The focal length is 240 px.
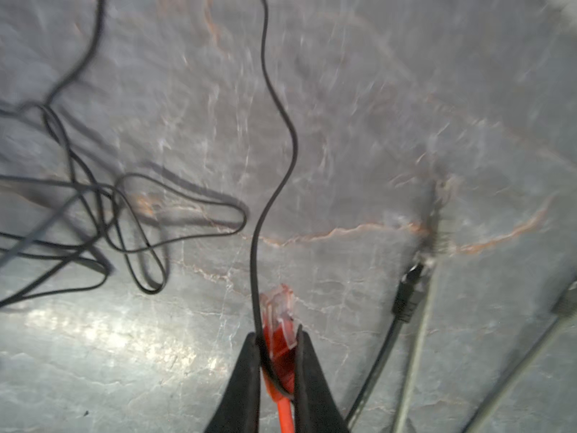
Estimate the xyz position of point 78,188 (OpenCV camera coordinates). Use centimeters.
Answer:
(-10.4, -1.3, 11.4)

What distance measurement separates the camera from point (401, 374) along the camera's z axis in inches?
7.26

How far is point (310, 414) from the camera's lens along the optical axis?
0.054m

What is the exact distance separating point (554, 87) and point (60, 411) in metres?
0.355

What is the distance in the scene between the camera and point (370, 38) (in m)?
0.133

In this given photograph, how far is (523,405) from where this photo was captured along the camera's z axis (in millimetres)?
222

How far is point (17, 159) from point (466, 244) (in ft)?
0.860

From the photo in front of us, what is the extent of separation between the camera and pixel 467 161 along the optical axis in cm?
16.2

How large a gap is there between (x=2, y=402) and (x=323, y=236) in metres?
0.195

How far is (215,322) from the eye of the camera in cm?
14.4

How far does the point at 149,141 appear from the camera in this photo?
0.118 m

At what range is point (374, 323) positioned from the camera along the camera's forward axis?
0.558ft

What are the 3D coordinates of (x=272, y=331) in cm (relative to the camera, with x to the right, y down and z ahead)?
(-0.6, 4.1, 9.4)

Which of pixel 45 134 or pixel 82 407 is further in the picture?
pixel 82 407

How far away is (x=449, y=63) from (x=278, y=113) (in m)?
0.107

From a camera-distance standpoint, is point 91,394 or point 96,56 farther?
point 91,394

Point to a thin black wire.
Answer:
(254, 262)

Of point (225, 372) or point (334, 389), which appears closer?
point (225, 372)
